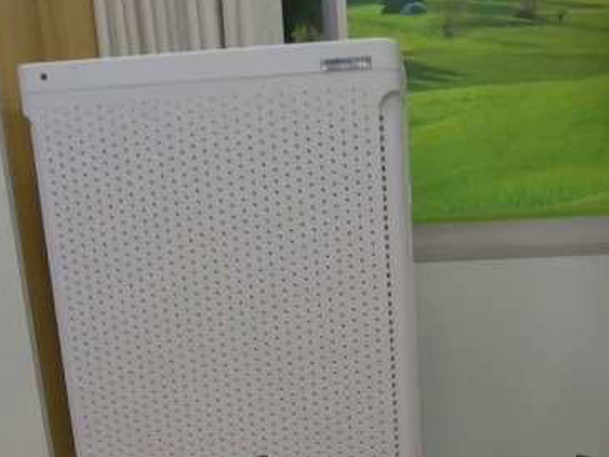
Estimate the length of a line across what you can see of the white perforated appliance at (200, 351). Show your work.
Actual size ≈ 54.9 cm
Opposite edges: (65, 371), (412, 320)
Apparent size = sqrt((412 - 65)^2 + (371 - 320)^2) = 351 px
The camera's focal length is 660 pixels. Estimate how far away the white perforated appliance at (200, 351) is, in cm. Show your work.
Distance from the camera = focal length * actual size / apparent size = 660 * 54.9 / 351 = 103.2 cm
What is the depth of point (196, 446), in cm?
103.1
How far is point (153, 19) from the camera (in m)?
1.26
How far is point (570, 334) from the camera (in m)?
1.47
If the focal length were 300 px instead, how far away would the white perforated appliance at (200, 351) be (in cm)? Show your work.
Distance from the camera = focal length * actual size / apparent size = 300 * 54.9 / 351 = 46.9 cm
